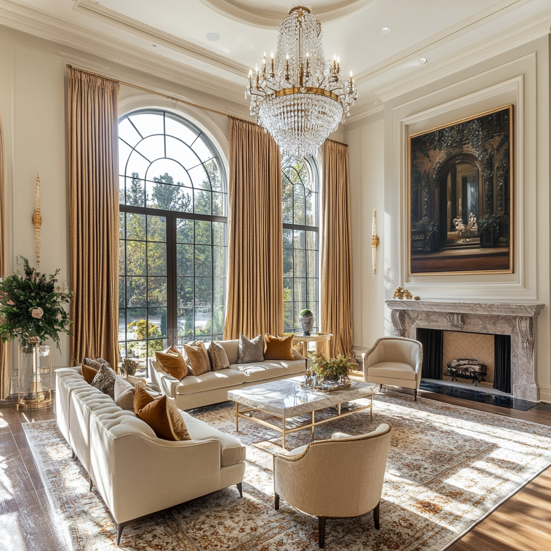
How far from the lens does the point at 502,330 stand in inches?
238

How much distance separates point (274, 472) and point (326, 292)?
18.9 feet

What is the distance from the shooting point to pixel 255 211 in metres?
7.58

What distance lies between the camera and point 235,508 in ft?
9.85

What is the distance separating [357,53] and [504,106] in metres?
2.29

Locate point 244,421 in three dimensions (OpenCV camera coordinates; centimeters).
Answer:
(-36, 170, 499)

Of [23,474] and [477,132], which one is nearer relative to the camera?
[23,474]

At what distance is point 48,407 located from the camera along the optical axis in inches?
209

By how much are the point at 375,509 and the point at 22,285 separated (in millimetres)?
4521

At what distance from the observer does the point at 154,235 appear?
6.70 metres

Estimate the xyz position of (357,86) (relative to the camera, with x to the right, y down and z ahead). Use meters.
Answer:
(1.45, -3.34, 7.57)

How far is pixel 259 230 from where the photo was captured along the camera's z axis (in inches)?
299

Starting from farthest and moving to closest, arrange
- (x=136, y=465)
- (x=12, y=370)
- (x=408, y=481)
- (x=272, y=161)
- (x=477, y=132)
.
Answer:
1. (x=272, y=161)
2. (x=477, y=132)
3. (x=12, y=370)
4. (x=408, y=481)
5. (x=136, y=465)

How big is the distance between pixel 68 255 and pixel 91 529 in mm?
3945

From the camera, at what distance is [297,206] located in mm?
8625

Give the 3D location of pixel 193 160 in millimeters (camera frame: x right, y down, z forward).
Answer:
(-1373, -1944, 7195)

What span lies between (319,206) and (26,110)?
5309mm

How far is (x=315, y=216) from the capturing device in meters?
8.85

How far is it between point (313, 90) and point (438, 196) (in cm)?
339

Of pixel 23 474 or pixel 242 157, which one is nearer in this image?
pixel 23 474

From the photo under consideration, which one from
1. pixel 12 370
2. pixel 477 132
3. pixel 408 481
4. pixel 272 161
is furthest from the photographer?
pixel 272 161

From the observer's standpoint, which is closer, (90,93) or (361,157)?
(90,93)

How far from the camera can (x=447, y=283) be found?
6758mm
